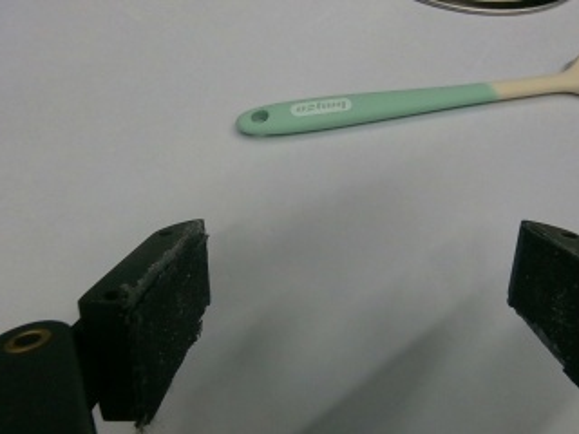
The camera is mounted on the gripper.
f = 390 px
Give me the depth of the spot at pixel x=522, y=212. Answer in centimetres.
14.5 cm

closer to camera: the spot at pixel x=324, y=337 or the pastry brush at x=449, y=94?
The spot at pixel x=324, y=337

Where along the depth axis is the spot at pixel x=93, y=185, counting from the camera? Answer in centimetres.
16.6 cm

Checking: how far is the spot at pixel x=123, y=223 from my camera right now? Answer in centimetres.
15.6 cm

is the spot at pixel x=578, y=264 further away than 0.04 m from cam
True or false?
True

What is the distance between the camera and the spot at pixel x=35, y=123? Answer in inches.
7.3 in

